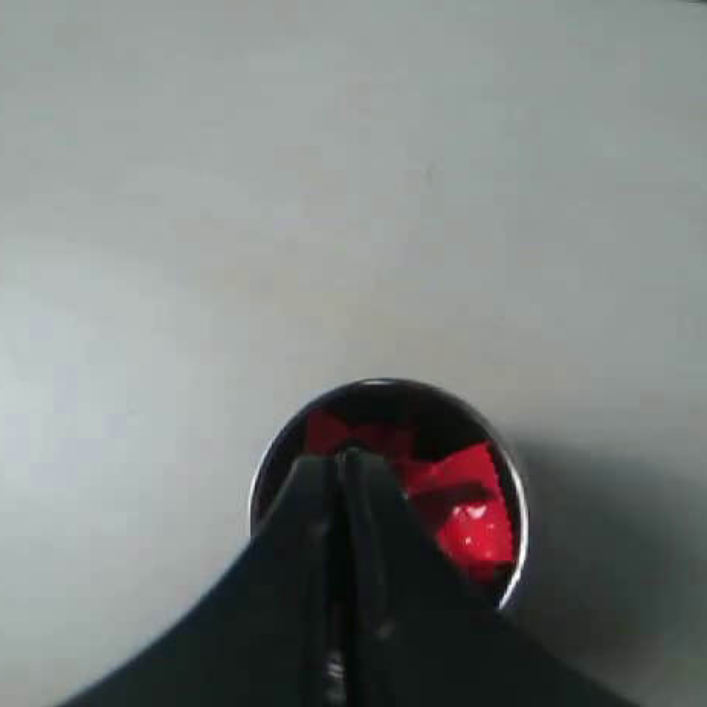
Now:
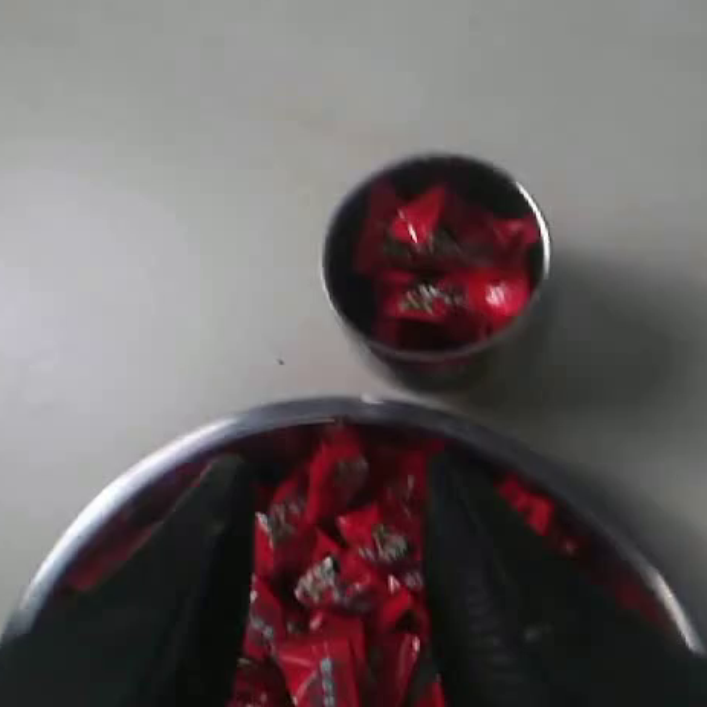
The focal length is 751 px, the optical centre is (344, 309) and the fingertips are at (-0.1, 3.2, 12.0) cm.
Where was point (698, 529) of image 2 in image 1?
out of view
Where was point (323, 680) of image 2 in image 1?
out of view
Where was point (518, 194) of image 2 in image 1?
[474, 424]
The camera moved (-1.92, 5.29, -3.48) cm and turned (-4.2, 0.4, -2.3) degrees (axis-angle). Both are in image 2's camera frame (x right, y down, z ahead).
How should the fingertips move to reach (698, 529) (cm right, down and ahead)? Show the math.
Match in image 1: out of view, so can't triangulate
Depth ≈ 25.0 cm
Right of the camera = (x - centre x) * depth / focal length = (698 - 344) * 25.0 / 751 = 11.8 cm
Down from the camera = (y - centre y) * depth / focal length = (529 - 309) * 25.0 / 751 = 7.3 cm
From the fingertips = (right, down, depth) - fingertips = (11.8, 7.3, 25.0) - (-0.1, 3.2, 12.0) = (11.9, 4.1, 13.0) cm
Would closing now pinch that exact spot? no
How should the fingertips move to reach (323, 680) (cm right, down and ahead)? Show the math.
Match in image 1: out of view, so can't triangulate
Depth ≈ 23.8 cm
Right of the camera = (x - centre x) * depth / focal length = (323 - 344) * 23.8 / 751 = -0.7 cm
Down from the camera = (y - centre y) * depth / focal length = (680 - 309) * 23.8 / 751 = 11.8 cm
From the fingertips = (right, down, depth) - fingertips = (-0.7, 11.8, 23.8) - (-0.1, 3.2, 12.0) = (-0.6, 8.6, 11.8) cm
Would closing now pinch that exact spot? no
